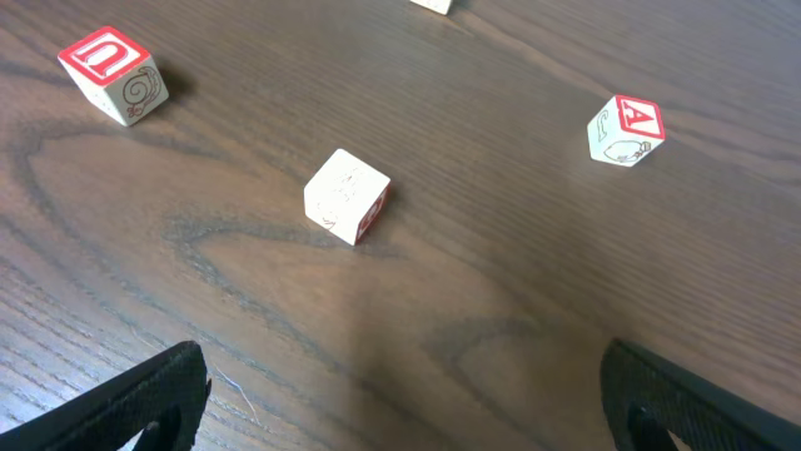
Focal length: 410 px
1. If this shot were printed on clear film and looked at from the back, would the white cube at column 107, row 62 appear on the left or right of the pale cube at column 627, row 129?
right
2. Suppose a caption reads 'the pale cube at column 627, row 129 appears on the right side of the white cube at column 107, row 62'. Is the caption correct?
yes
